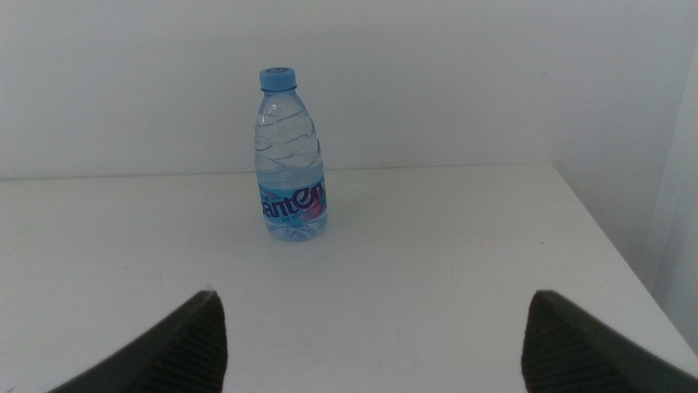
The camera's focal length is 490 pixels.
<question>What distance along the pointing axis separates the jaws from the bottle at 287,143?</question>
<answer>34.2 centimeters</answer>
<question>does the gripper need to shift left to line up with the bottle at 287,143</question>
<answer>yes</answer>
